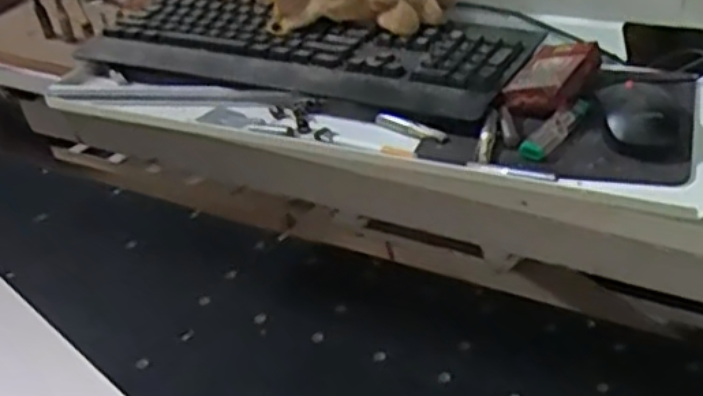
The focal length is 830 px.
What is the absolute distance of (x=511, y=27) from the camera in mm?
787

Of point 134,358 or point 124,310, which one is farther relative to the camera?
point 124,310

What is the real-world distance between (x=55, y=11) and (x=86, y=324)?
0.458m

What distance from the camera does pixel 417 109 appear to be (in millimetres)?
730

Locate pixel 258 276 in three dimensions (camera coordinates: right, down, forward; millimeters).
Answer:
(-103, 89, 960)

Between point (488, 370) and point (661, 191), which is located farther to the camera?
point (488, 370)

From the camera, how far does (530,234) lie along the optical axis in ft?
3.940

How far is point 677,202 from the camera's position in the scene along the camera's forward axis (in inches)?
22.57

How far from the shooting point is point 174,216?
1092 millimetres

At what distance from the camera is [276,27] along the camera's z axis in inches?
34.84

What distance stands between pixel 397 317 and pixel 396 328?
0.67 inches

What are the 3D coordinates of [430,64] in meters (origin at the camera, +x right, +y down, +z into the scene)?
(0.072, -0.118, 0.748)

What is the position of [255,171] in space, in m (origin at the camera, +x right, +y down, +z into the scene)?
(-0.151, -0.042, 1.396)

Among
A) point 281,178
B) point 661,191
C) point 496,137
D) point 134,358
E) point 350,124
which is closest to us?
point 661,191

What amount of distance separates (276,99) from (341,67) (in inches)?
3.01

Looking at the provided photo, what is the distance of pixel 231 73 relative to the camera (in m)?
0.874

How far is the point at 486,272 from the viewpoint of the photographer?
4.345 feet

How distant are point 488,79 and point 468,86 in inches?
0.74

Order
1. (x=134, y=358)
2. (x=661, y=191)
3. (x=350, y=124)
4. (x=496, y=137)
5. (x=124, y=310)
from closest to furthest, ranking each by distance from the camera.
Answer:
(x=661, y=191)
(x=496, y=137)
(x=350, y=124)
(x=134, y=358)
(x=124, y=310)

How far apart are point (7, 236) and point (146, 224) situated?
21.6cm

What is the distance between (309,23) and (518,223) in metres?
0.512

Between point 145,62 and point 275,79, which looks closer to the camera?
point 275,79

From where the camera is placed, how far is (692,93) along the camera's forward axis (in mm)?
697
